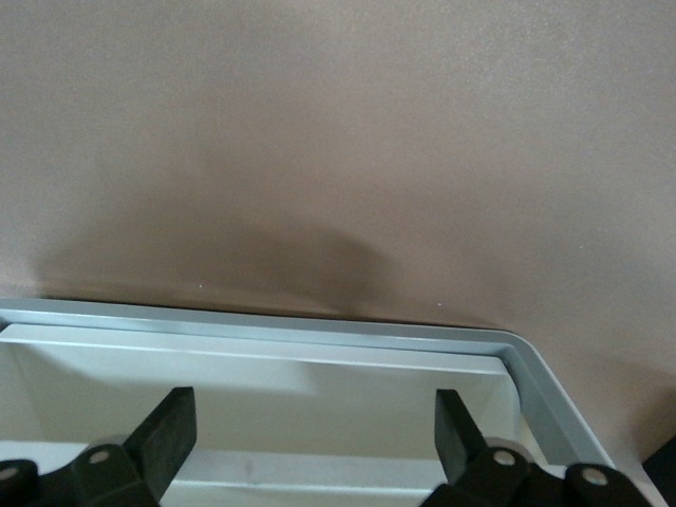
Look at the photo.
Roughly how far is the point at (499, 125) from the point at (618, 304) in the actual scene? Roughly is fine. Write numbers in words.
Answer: Five inches
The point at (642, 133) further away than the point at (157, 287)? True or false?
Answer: False
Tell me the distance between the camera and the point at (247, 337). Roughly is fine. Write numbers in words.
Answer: Eight inches
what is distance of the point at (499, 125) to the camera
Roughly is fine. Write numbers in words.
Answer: Seven inches
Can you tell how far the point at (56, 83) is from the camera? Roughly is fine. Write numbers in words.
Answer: Seven inches
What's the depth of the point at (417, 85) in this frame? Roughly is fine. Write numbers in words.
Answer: Six inches
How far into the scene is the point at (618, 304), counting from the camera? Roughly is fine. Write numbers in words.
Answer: Eight inches
